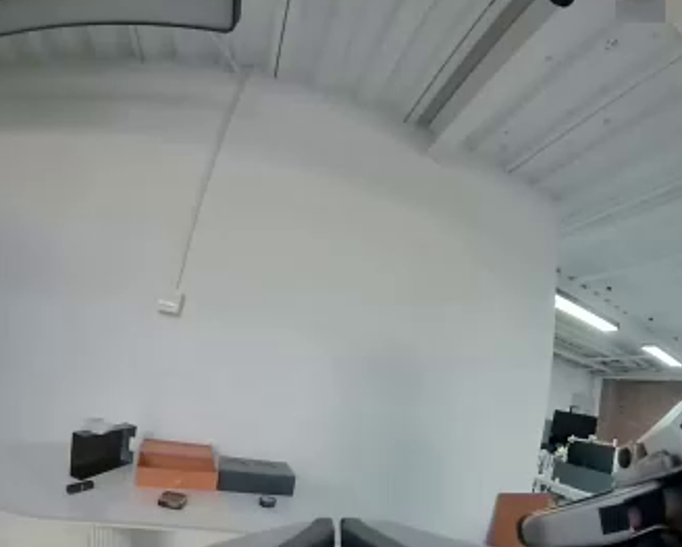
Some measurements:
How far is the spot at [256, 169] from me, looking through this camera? Around 1.378 m.
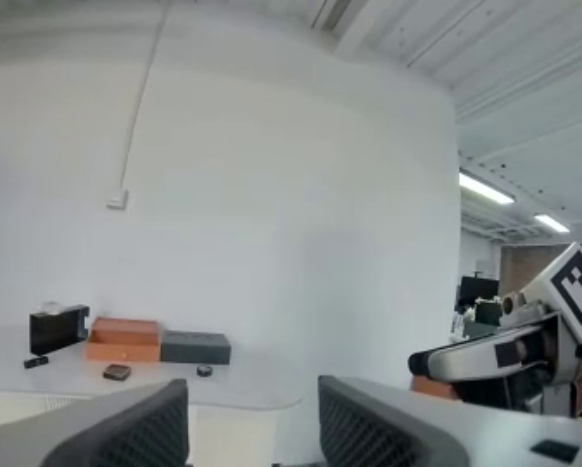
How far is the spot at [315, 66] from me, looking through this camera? Around 1.358 m.
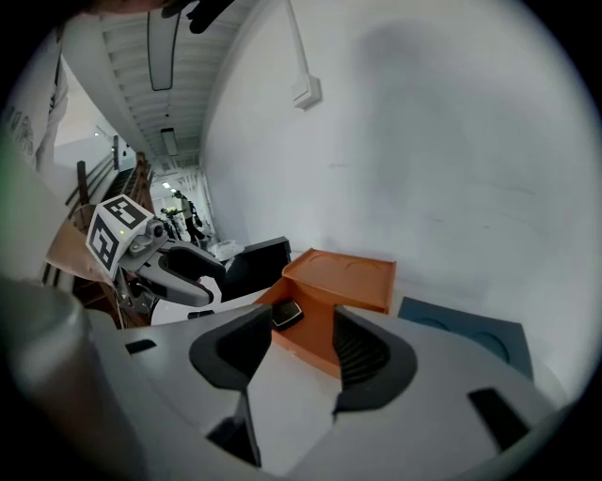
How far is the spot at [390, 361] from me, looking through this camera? Around 0.038 m.
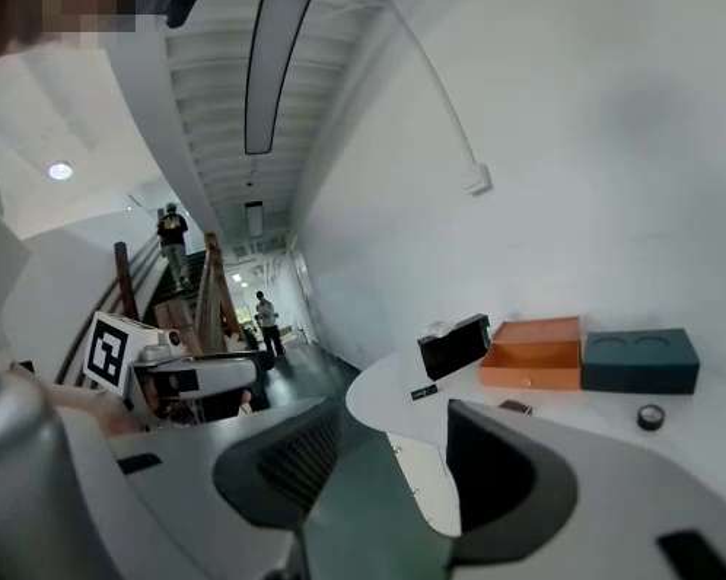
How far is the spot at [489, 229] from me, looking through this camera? Around 0.702 m.
